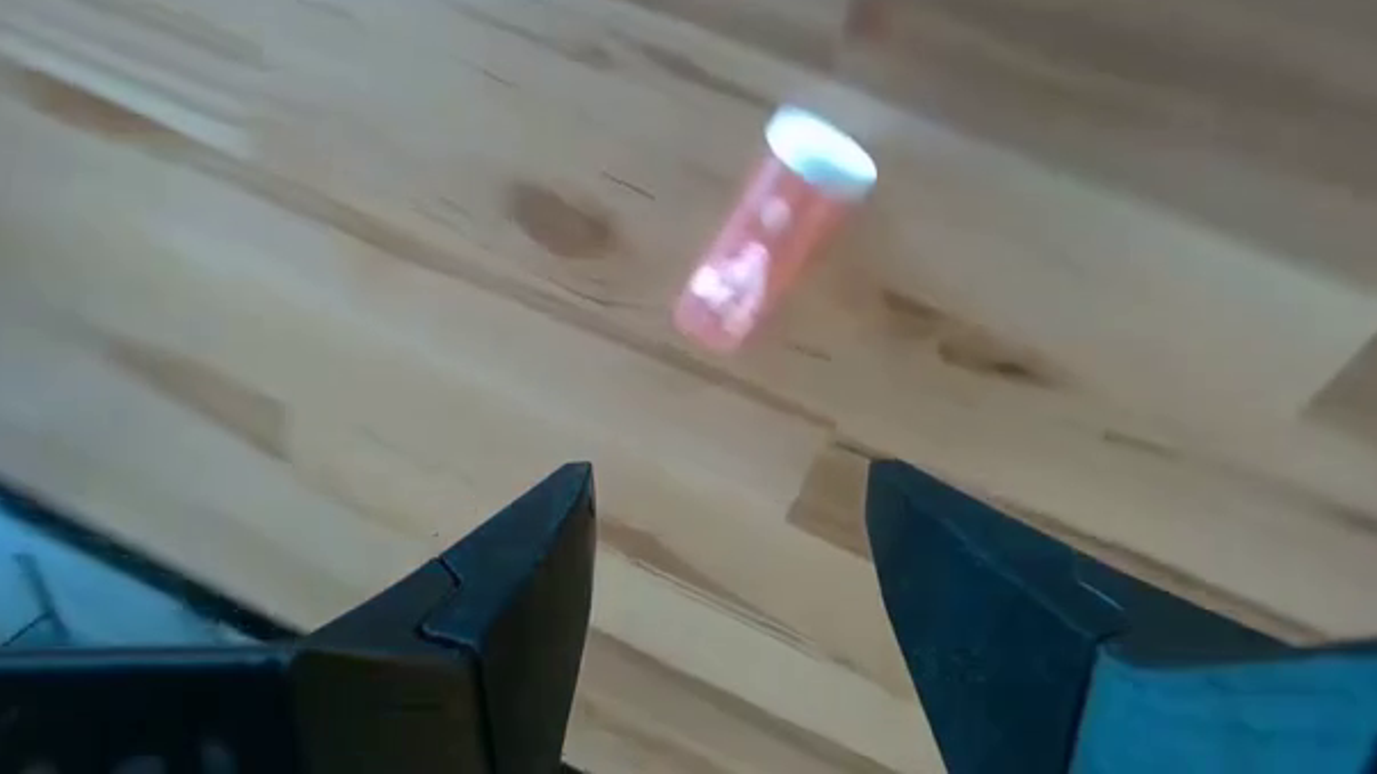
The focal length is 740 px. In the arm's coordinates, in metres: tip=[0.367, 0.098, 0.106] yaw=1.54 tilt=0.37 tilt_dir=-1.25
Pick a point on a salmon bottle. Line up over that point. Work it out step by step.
Salmon bottle: at (811, 179)
Where the gripper would land: (851, 256)
Gap right in the picture ≈ -0.013 m
Gap up in the picture ≈ 0.021 m
Picture right, in the arm's axes = (cos(yaw), sin(yaw)) = (cos(1.54), sin(1.54)) = (0.031, 1.000)
Picture up, in the arm's axes = (-sin(yaw), cos(yaw)) = (-1.000, 0.031)
Move = gap right × picture right + gap up × picture up = -0.013 × (0.031, 1.000) + 0.021 × (-1.000, 0.031) = (-0.021, -0.012) m
Goal = tip + move = (0.367, 0.098) + (-0.021, -0.012) = (0.346, 0.086) m
Length of the move = √((-0.021)² + (-0.012)²) = 0.024 m
Lined up to begin with (within 0.02 m)? 0.024 ≥ 0.02, so no
